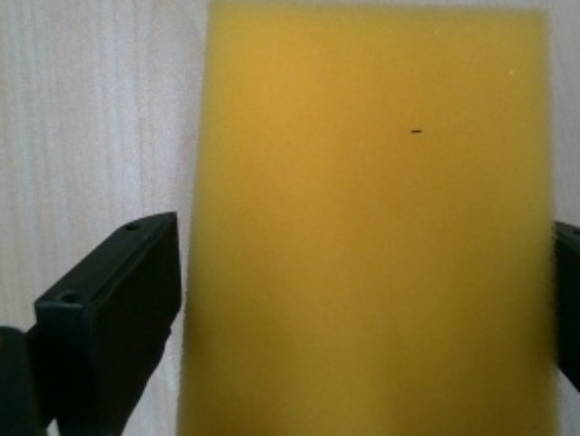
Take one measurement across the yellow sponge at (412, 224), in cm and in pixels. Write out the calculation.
True span ≈ 6.0 cm
Endpoints: (194, 224), (550, 224)
Span in pixels = 550 - 194 = 356 px
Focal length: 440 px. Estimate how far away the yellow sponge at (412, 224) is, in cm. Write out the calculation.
Depth = focal length · true span / span in pixels = 440 · 6.0 / 356 = 7.4 cm
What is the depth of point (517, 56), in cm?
7.5
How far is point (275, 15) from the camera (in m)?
0.075
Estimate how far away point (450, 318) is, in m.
0.071
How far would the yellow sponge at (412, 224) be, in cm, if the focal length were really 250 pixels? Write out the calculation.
Depth = focal length · true span / span in pixels = 250 · 6.0 / 356 = 4.2 cm
